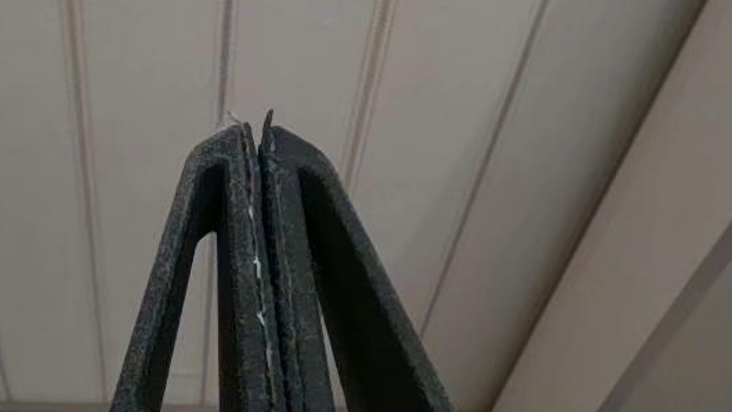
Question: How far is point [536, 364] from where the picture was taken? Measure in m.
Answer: That's 1.008 m.

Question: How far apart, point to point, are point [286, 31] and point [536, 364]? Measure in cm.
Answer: About 48.4 cm.

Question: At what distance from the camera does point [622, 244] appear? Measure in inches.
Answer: About 32.2 in from the camera.

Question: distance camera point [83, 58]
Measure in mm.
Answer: The camera is 700 mm from point [83, 58].

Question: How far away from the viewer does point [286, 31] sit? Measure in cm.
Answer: Roughly 71.4 cm from the viewpoint.

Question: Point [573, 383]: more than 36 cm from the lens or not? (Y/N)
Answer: Y.

